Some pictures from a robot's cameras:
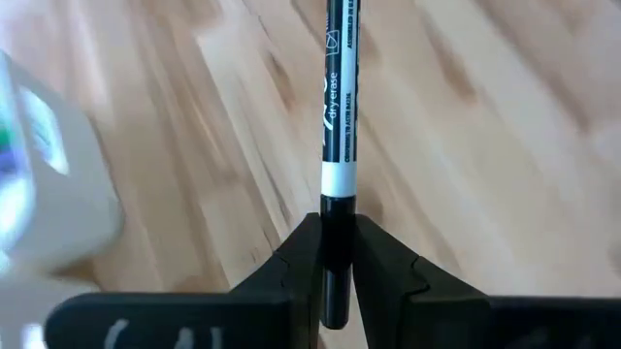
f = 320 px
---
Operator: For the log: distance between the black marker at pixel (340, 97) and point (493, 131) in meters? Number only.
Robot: 0.18
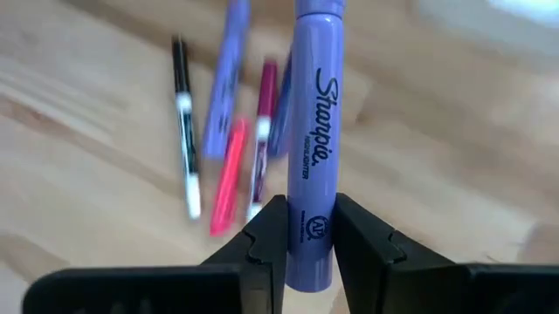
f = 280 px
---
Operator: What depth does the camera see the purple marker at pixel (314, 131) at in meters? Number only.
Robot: 0.09
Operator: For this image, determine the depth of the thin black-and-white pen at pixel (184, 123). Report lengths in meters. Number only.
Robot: 0.21
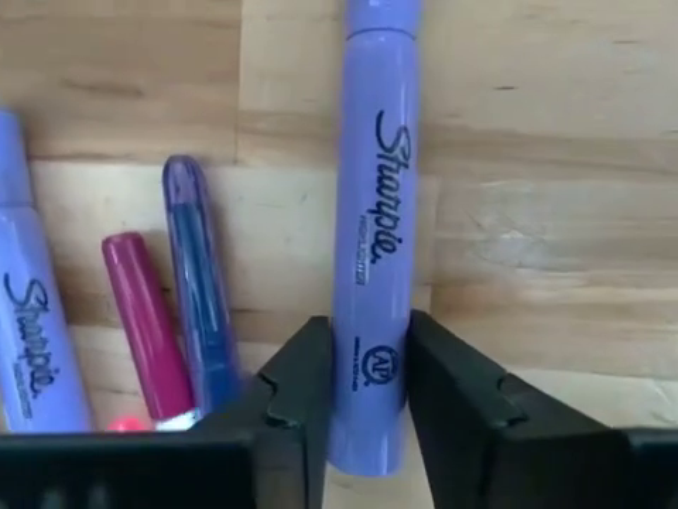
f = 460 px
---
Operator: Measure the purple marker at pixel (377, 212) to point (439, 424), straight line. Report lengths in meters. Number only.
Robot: 0.04
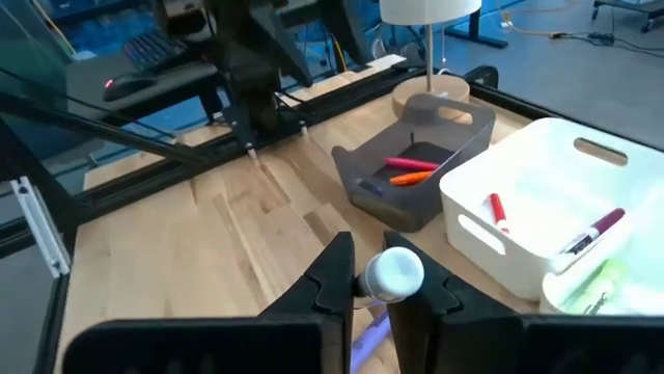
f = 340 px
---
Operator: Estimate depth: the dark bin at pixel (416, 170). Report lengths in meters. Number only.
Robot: 0.50
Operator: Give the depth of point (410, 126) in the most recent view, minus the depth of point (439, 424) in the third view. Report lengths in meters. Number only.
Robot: 0.46
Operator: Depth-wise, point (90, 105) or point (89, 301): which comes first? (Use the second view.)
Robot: point (89, 301)
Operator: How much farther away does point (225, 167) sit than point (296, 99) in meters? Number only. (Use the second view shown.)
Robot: 0.12
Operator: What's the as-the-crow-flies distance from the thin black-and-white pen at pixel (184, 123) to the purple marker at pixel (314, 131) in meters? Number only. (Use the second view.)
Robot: 0.15
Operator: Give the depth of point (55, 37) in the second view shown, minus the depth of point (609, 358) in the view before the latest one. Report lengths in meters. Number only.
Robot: 0.13
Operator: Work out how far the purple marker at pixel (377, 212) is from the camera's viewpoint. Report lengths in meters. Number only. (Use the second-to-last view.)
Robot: 0.09
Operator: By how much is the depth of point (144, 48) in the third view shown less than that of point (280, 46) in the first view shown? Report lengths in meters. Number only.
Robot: 0.16
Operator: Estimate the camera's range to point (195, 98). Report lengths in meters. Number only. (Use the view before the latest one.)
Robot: 0.10
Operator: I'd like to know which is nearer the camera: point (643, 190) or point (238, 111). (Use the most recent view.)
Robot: point (643, 190)
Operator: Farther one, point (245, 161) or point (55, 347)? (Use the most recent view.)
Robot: point (245, 161)
